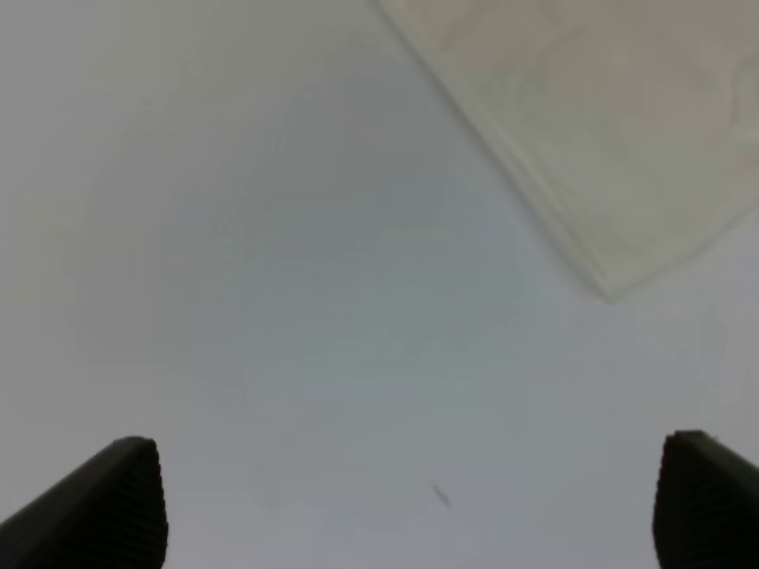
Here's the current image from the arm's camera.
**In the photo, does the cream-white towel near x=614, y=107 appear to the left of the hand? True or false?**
false

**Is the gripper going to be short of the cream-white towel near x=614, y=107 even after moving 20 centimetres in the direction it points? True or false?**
false

